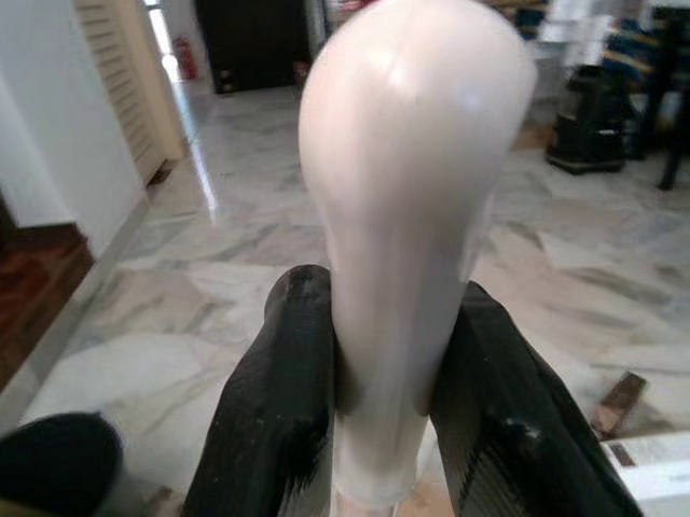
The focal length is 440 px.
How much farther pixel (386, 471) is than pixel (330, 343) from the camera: 3.3 centimeters.
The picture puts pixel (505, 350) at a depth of 6.8 centimeters.
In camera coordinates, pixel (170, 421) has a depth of 104.1 centimeters.
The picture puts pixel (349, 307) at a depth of 6.6 centimeters.
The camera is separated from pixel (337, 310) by 6.9 centimeters.
